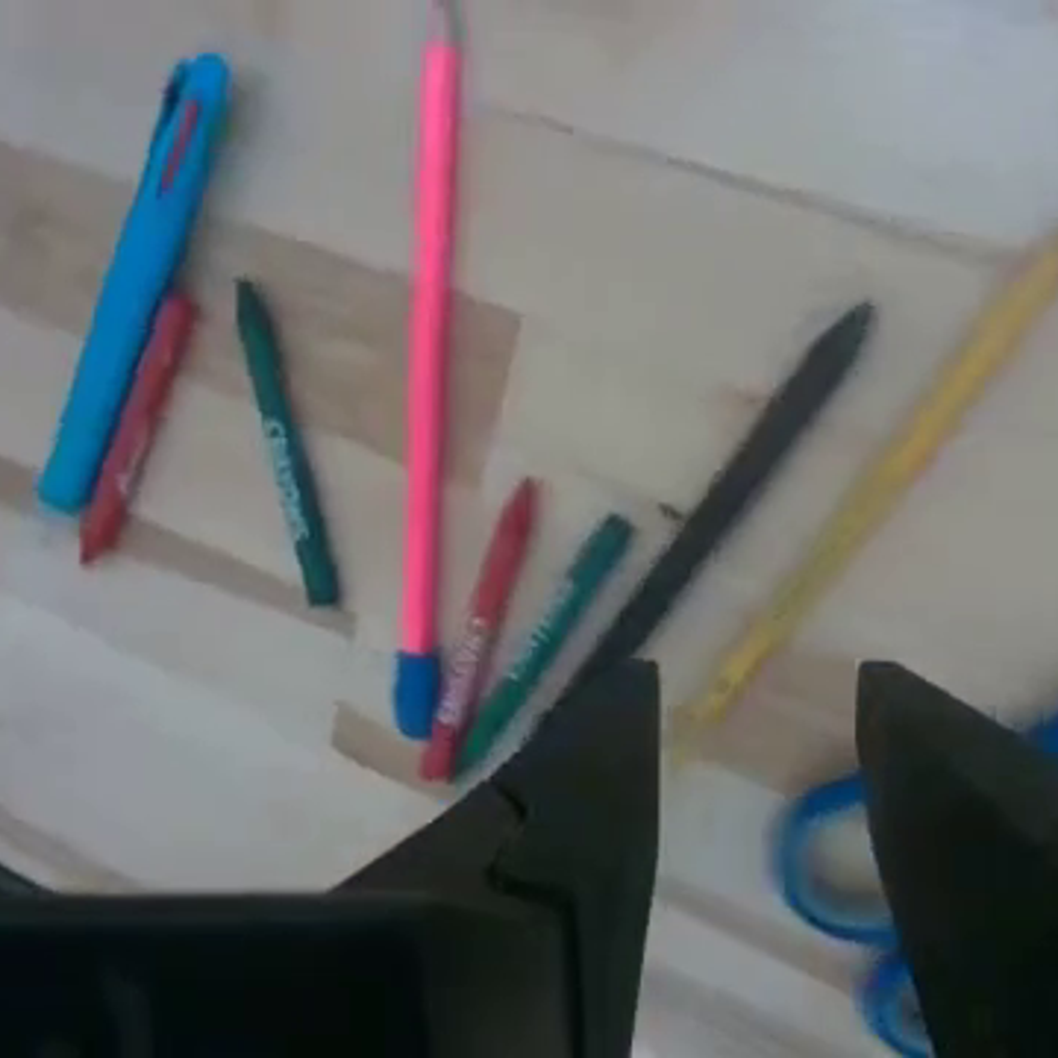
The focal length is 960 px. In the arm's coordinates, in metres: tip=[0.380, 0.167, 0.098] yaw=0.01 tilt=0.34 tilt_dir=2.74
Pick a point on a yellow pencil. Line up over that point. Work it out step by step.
Yellow pencil: at (906, 468)
Where the gripper would land: (869, 513)
Offset right in the image ≈ 0.007 m
Offset up in the image ≈ 0.010 m
Image right, in the arm's axes = (cos(yaw), sin(yaw)) = (cos(0.01), sin(0.01)) = (1.000, 0.010)
Image up, in the arm's axes = (-sin(yaw), cos(yaw)) = (-0.010, 1.000)
Move = offset right × image right + offset up × image up = 0.007 × (1.000, 0.010) + 0.010 × (-0.010, 1.000) = (0.007, 0.010) m
Goal = tip + move = (0.380, 0.167) + (0.007, 0.010) = (0.387, 0.177) m
Distance to move = √(0.007² + 0.010²) = 0.012 m
Lined up to begin with (within 0.02 m)? 0.012 < 0.02, so yes
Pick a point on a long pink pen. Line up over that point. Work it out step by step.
Long pink pen: at (433, 351)
Where the gripper would land: (869, 513)
Offset right in the image ≈ -0.108 m
Offset up in the image ≈ 0.034 m
Image right, in the arm's axes = (cos(yaw), sin(yaw)) = (cos(0.01), sin(0.01)) = (1.000, 0.010)
Image up, in the arm's axes = (-sin(yaw), cos(yaw)) = (-0.010, 1.000)
Move = offset right × image right + offset up × image up = -0.108 × (1.000, 0.010) + 0.034 × (-0.010, 1.000) = (-0.108, 0.033) m
Goal = tip + move = (0.380, 0.167) + (-0.108, 0.033) = (0.272, 0.200) m
Distance to move = √((-0.108)² + 0.033²) = 0.113 m
Lined up to begin with (within 0.02 m)? 0.113 ≥ 0.02, so no
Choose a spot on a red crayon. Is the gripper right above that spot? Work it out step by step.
Red crayon: at (486, 615)
Where the gripper would land: (869, 513)
Offset right in the image ≈ -0.094 m
Offset up in the image ≈ -0.033 m
Image right, in the arm's axes = (cos(yaw), sin(yaw)) = (cos(0.01), sin(0.01)) = (1.000, 0.010)
Image up, in the arm's axes = (-sin(yaw), cos(yaw)) = (-0.010, 1.000)
Move = offset right × image right + offset up × image up = -0.094 × (1.000, 0.010) + (-0.033) × (-0.010, 1.000) = (-0.094, -0.034) m
Goal = tip + move = (0.380, 0.167) + (-0.094, -0.034) = (0.286, 0.133) m
Distance to move = √((-0.094)² + (-0.034)²) = 0.100 m
Lined up (within 0.02 m)? 0.100 ≥ 0.02, so no
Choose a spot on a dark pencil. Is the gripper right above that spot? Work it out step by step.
Dark pencil: at (721, 530)
Where the gripper would land: (869, 513)
Offset right in the image ≈ -0.033 m
Offset up in the image ≈ -0.007 m
Image right, in the arm's axes = (cos(yaw), sin(yaw)) = (cos(0.01), sin(0.01)) = (1.000, 0.010)
Image up, in the arm's axes = (-sin(yaw), cos(yaw)) = (-0.010, 1.000)
Move = offset right × image right + offset up × image up = -0.033 × (1.000, 0.010) + (-0.007) × (-0.010, 1.000) = (-0.033, -0.007) m
Goal = tip + move = (0.380, 0.167) + (-0.033, -0.007) = (0.347, 0.160) m
Distance to move = √((-0.033)² + (-0.007)²) = 0.034 m
Lined up (within 0.02 m)? 0.034 ≥ 0.02, so no
